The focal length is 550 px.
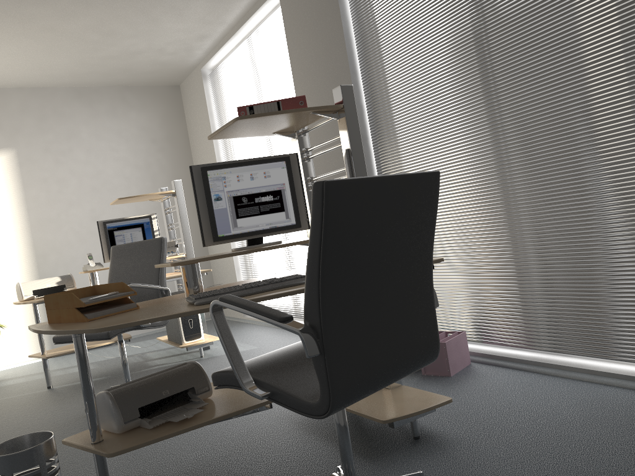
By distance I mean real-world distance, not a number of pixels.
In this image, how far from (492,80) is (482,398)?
5.39ft

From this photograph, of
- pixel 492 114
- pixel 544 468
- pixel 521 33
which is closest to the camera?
pixel 544 468

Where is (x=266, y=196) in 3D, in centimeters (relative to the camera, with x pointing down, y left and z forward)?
(-19, 24, 259)

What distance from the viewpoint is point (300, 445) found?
2.42 metres

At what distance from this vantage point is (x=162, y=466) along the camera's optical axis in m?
2.45

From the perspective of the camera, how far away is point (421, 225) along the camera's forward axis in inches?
62.7

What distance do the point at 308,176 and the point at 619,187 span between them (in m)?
1.48

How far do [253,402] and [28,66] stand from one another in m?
4.81

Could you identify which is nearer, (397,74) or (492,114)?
(492,114)

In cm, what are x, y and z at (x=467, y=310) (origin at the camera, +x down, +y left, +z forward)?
(44, -92, 335)

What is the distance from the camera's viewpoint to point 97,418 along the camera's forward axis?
2050 mm

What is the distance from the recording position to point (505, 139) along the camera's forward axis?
2916 millimetres

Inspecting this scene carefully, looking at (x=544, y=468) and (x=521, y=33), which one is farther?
(x=521, y=33)

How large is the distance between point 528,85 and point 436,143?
0.72 meters

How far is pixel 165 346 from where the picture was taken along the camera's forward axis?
557 centimetres

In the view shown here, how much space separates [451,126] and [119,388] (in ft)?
7.45

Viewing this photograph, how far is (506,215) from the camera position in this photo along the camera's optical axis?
2.99m

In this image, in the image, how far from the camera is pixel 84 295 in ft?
7.72

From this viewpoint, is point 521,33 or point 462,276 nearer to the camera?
point 521,33

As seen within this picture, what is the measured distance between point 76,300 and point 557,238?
87.4 inches

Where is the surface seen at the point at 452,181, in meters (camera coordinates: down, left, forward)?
(-0.34, -0.81, 3.29)

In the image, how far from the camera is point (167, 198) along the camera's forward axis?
529 centimetres

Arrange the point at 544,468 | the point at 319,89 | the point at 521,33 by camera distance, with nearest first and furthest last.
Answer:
the point at 544,468 → the point at 521,33 → the point at 319,89
